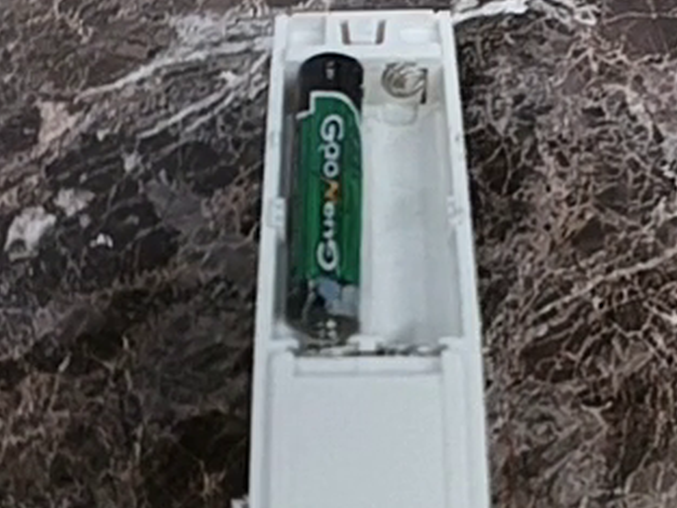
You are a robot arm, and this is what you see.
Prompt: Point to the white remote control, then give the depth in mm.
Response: column 370, row 491, 83 millimetres

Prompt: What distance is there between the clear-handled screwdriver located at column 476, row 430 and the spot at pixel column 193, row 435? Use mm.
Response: I can't answer that: there isn't a clear-handled screwdriver in the photo.

